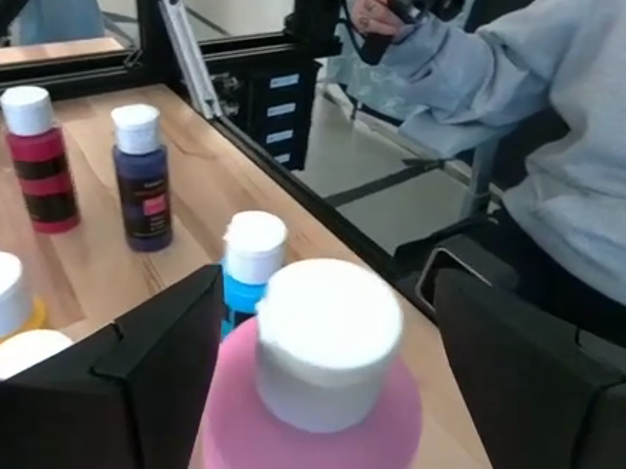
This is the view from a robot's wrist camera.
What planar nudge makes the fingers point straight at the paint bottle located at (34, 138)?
Left 0.174 m, up 0.002 m.

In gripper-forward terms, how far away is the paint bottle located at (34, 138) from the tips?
0.193 m.

